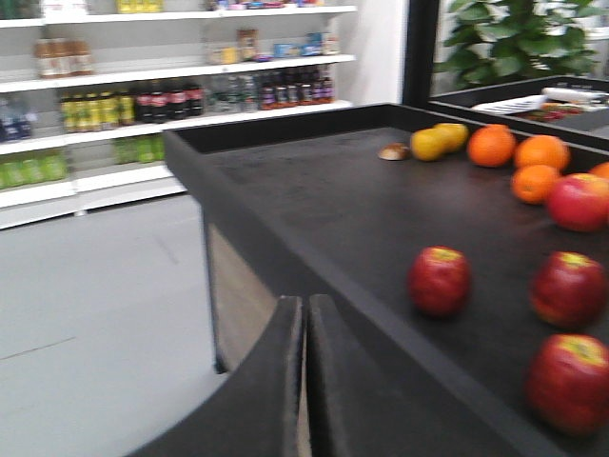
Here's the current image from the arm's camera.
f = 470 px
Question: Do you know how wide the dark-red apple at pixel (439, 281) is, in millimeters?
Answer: Looks like 71 mm.

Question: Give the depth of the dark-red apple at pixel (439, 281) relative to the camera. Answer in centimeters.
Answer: The camera is 52.5 cm from the dark-red apple at pixel (439, 281).

